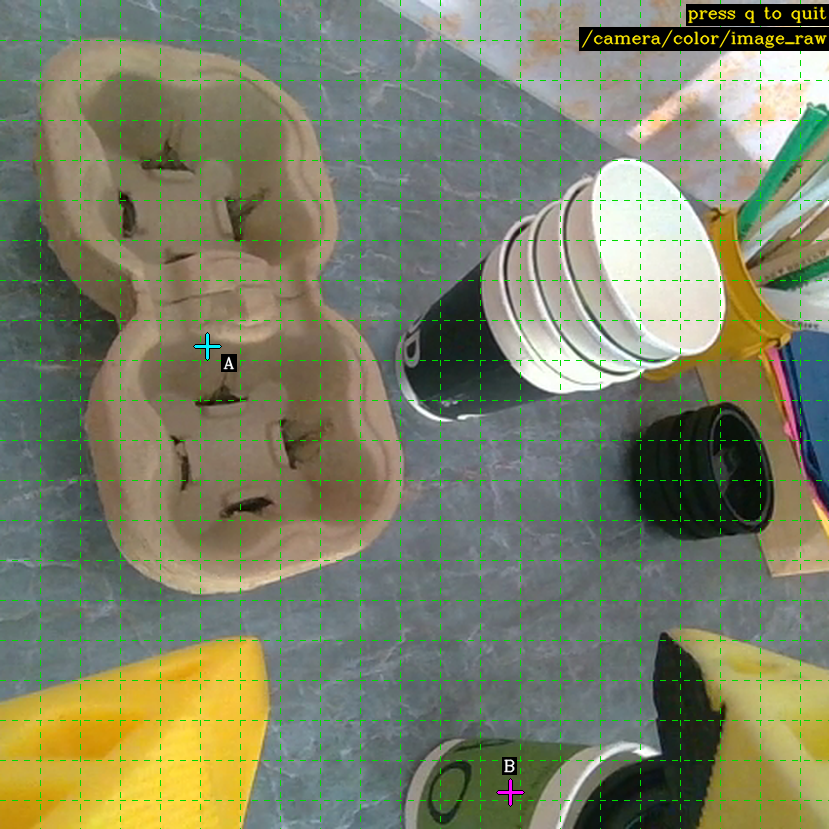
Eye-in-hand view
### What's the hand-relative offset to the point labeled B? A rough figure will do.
2 cm right; 17 cm down; 10 cm forward

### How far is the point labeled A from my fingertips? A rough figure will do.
19 cm

